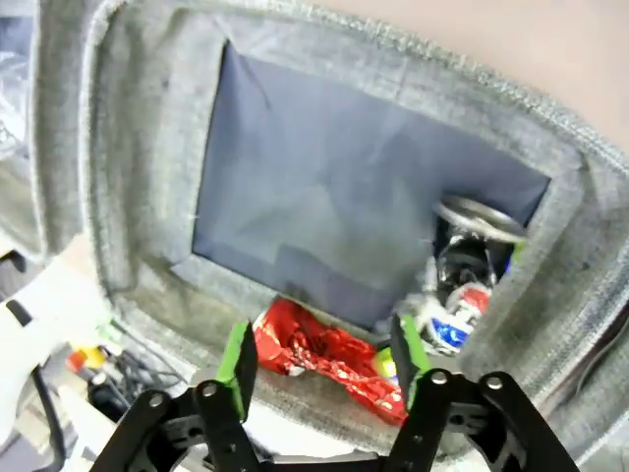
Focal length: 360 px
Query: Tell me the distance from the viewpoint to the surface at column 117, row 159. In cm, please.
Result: 19.8 centimetres.
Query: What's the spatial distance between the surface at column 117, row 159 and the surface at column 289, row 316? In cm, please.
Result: 15.1 centimetres.
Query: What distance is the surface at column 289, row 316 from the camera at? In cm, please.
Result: 23.7 centimetres.
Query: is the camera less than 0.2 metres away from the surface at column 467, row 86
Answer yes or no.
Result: Yes.
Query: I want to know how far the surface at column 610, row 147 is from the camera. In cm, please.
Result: 9.5 centimetres.
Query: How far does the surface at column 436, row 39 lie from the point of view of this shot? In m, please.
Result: 0.164 metres.
